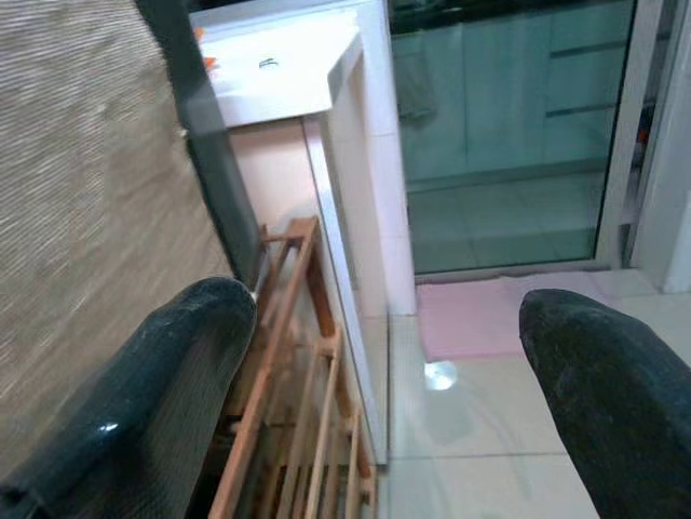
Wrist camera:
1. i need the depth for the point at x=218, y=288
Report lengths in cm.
9.0 cm
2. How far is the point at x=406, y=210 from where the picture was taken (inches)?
42.7 in
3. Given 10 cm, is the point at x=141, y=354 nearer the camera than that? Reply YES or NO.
YES
